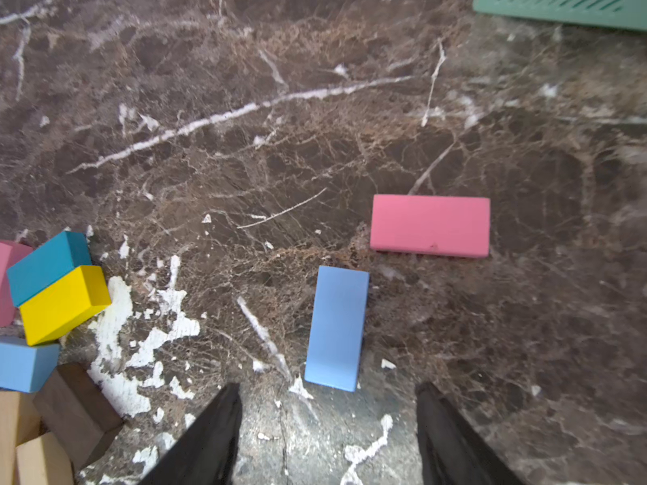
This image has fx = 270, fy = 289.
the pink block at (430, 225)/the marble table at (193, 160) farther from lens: the marble table
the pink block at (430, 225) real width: 3 cm
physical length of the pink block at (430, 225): 6 cm
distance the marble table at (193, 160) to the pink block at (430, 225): 17 cm
